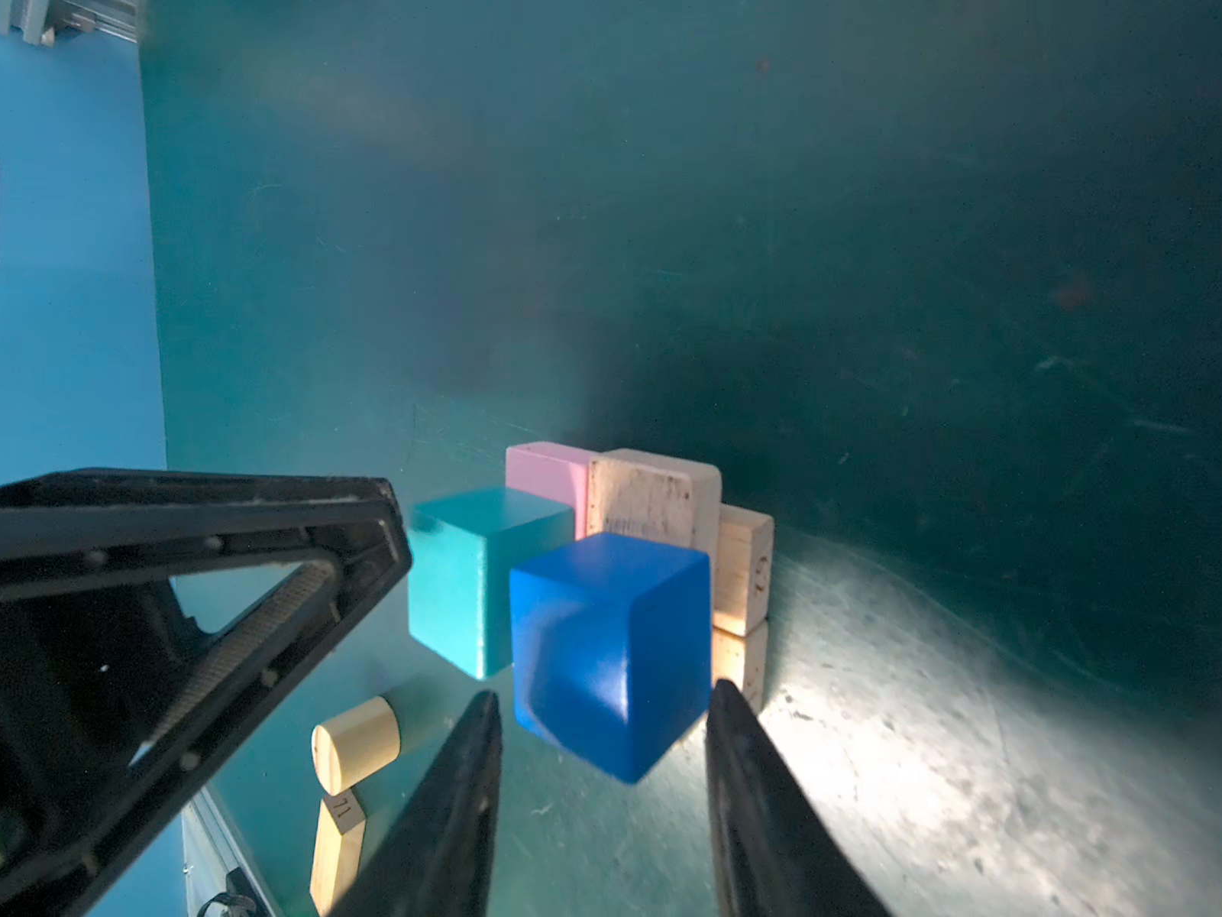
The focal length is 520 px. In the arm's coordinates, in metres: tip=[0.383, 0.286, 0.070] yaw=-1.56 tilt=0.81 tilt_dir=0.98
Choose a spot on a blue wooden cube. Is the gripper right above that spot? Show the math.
Blue wooden cube: pixel (606, 635)
Where the gripper would land: (583, 716)
Offset right in the image: about 0.008 m
Offset up in the image: about 0.017 m
Image right, in the arm's axes = (cos(yaw), sin(yaw)) = (cos(-1.56), sin(-1.56)) = (0.011, -1.000)
Image up, in the arm's axes = (-sin(yaw), cos(yaw)) = (1.000, 0.011)
Move = offset right * image right + offset up * image up = 0.008 * (0.011, -1.000) + 0.017 * (1.000, 0.011) = (0.017, -0.008) m
Target = tip + move = (0.383, 0.286) + (0.017, -0.008) = (0.400, 0.278) m
Length of the move = sqrt(0.017^2 + (-0.008)^2) = 0.019 m
Lined up (within 0.02 m)? 0.019 < 0.02, so yes
